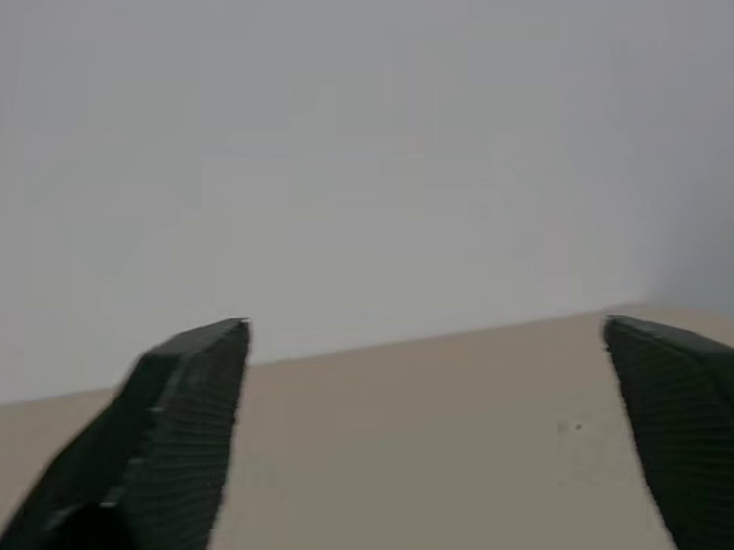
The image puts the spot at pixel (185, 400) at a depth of 7.1cm.
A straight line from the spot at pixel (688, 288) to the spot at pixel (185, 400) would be 92.7cm long.
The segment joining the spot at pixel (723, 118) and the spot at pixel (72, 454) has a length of 94.1cm.
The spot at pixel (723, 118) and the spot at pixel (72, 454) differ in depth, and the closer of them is the spot at pixel (72, 454).
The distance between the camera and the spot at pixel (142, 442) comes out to 6.2cm.
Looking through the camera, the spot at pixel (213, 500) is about 8.2cm away.
